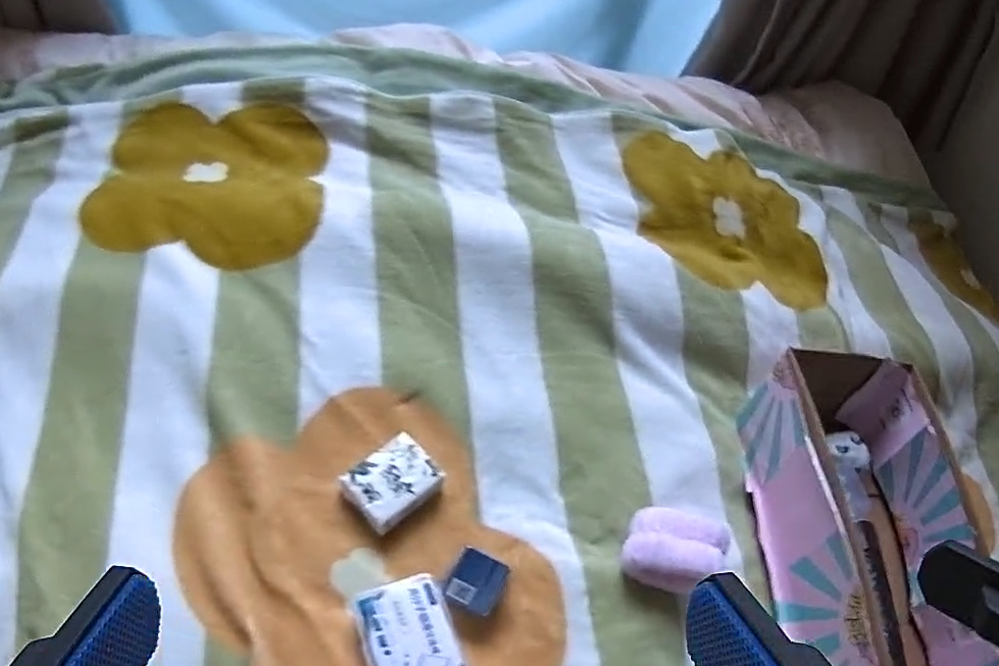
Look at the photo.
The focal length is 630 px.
Is the measured width of the white box at pixel (x=391, y=481) below 10 centimetres? True or false?
Answer: true
Judging by the image, which way, down or up, should the flat packet go to reach the white box at pixel (x=391, y=481)?
Answer: up
